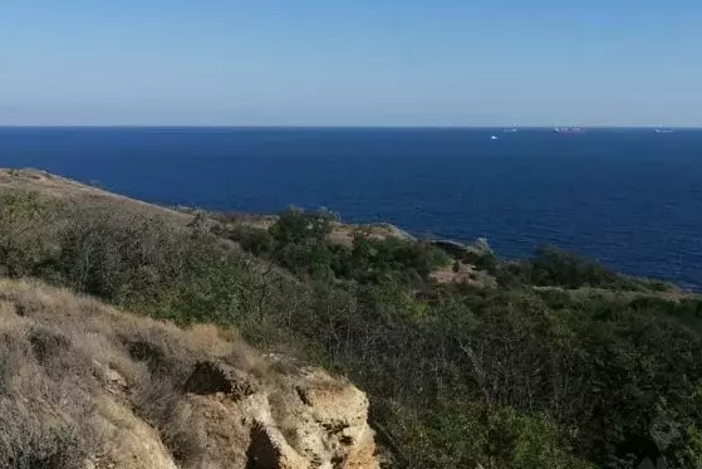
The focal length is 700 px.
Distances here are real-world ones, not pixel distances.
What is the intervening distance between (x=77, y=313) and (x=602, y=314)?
22.0 meters

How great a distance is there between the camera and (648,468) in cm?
1161

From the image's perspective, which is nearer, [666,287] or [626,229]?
[666,287]

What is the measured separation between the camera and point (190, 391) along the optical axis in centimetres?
1000

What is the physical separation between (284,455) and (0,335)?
4065 millimetres

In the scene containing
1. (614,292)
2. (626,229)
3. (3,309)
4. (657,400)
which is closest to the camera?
(3,309)

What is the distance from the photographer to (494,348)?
19274 mm

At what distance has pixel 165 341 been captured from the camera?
1121 cm

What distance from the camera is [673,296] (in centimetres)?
4119

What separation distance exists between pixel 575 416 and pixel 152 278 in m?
10.7

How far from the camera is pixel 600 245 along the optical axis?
62847 millimetres

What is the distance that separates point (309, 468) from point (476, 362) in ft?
23.8

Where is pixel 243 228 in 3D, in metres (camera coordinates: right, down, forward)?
(-6.63, -0.43, 44.25)

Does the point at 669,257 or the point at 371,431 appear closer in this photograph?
the point at 371,431

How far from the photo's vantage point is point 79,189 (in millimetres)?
51605

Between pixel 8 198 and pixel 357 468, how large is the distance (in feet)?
49.3

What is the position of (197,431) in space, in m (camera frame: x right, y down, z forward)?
(-1.92, 2.49, 9.25)

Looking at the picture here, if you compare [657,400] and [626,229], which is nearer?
[657,400]

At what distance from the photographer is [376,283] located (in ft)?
107

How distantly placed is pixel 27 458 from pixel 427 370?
10.9 m

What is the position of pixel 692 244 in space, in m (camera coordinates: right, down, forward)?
(31.15, 0.95, 62.10)

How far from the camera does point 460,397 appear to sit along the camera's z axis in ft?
45.1

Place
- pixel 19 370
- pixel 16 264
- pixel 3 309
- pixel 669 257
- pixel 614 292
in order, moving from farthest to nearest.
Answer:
pixel 669 257 > pixel 614 292 > pixel 16 264 > pixel 3 309 > pixel 19 370
